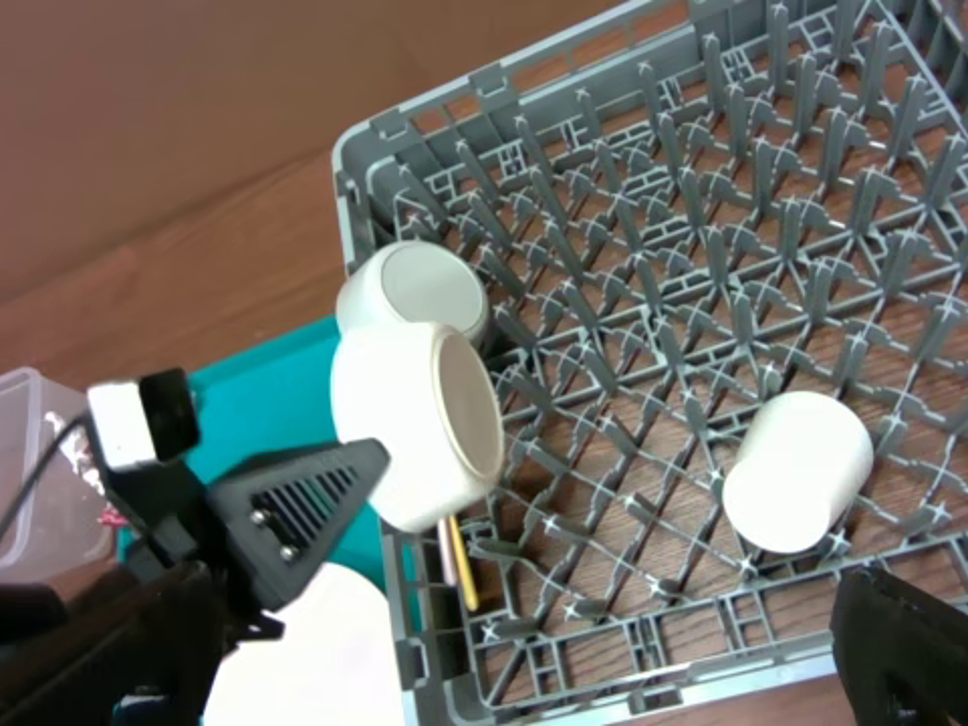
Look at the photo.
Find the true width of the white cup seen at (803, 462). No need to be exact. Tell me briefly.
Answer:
It measures about 0.06 meters.
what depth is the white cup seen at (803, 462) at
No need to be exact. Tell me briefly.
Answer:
Its depth is about 0.35 meters.
